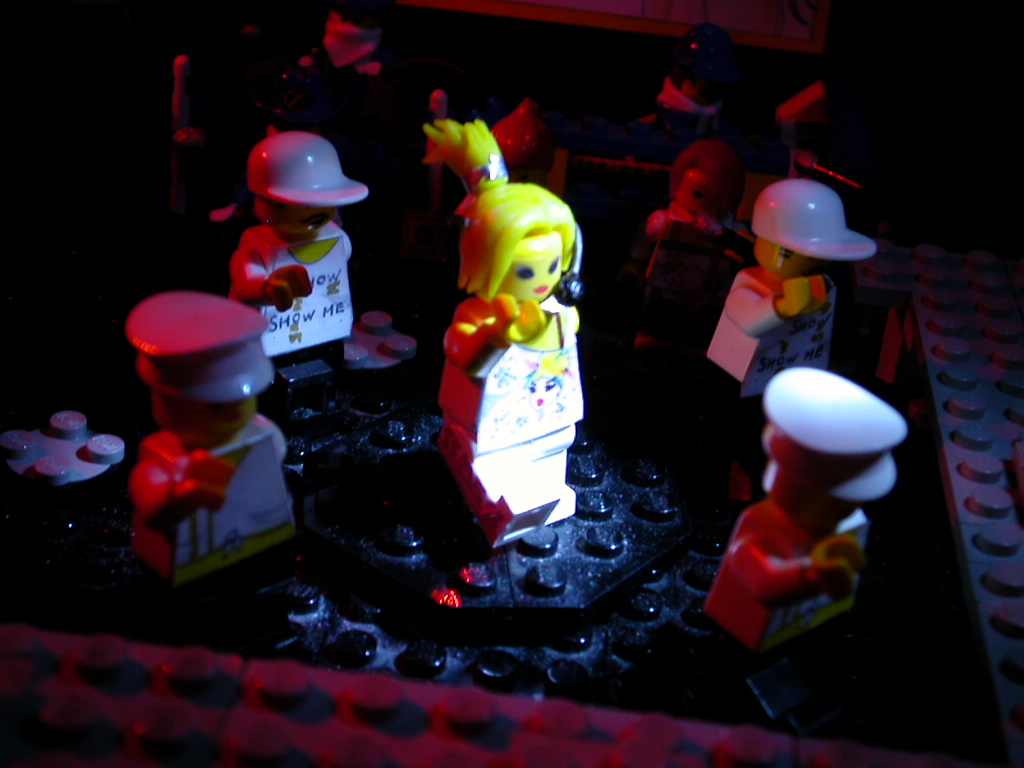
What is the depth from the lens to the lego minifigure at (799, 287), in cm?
23.0
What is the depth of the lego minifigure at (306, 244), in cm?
22.9
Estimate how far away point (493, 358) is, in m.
0.19
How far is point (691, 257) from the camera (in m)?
0.26
